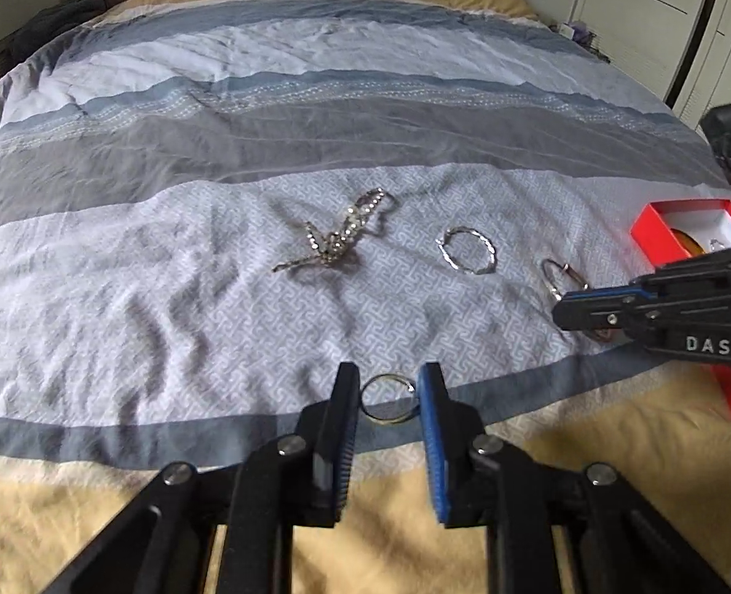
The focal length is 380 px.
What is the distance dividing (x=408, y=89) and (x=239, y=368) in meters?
0.387

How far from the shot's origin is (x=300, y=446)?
0.082m

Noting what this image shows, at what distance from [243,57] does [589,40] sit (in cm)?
185.3

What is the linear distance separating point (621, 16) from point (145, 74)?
1.985 metres

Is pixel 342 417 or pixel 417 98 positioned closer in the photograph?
pixel 342 417

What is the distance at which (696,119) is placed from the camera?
3.133ft

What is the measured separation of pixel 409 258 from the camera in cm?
23.4

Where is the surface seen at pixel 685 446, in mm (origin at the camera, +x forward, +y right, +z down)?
(164, 203, 102)

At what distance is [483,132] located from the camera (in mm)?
356

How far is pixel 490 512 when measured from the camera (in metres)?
0.067

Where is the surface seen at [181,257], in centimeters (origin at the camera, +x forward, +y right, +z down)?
(21.9, -11.7, -2.3)

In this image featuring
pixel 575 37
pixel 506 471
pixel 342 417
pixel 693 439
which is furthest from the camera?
pixel 575 37

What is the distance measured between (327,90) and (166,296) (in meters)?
0.309

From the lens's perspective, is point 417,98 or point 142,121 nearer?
point 142,121

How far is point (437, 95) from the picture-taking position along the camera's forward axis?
41.0 centimetres

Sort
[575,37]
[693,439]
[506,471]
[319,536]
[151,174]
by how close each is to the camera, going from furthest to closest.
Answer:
[575,37]
[151,174]
[693,439]
[319,536]
[506,471]

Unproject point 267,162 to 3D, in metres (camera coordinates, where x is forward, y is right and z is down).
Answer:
(0.287, -0.081, -0.108)

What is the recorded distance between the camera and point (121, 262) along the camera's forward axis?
0.213 m

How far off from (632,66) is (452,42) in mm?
1354

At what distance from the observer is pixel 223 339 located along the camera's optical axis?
0.191 m

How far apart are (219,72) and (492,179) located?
1.279 ft

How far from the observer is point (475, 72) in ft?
1.618

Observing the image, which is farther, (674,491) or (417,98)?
(417,98)
